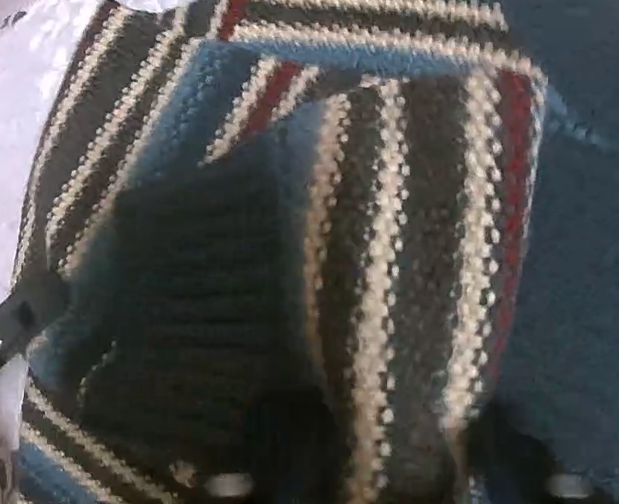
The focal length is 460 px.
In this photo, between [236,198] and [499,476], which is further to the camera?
[236,198]

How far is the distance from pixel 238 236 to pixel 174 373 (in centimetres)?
5.1

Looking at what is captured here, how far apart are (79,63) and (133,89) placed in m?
0.036

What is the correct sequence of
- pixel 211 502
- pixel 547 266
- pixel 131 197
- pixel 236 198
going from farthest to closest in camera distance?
pixel 131 197
pixel 236 198
pixel 547 266
pixel 211 502

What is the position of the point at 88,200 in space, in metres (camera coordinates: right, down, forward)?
(-0.097, -0.023, 0.182)

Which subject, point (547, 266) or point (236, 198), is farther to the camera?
point (236, 198)

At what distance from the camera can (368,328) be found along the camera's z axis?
10.9cm

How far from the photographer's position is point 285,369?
0.414 ft

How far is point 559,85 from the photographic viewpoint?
124 mm

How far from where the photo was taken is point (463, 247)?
0.104 metres

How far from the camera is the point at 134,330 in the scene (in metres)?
0.158

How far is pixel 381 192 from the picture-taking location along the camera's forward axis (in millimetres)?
113

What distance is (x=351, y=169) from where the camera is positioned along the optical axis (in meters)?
0.118

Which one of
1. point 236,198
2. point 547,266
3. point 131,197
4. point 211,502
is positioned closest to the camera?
point 211,502

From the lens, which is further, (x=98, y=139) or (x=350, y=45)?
(x=98, y=139)

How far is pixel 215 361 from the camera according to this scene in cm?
13.9

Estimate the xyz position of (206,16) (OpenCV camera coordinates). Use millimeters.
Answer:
(-51, -107, 188)

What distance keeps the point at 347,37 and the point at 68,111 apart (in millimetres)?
128

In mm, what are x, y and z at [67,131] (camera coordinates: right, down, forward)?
(-113, -56, 185)

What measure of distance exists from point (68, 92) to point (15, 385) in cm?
16.1

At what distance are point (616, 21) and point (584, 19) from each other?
1.2 cm

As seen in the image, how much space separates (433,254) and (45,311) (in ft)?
0.481

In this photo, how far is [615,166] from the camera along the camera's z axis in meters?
0.113
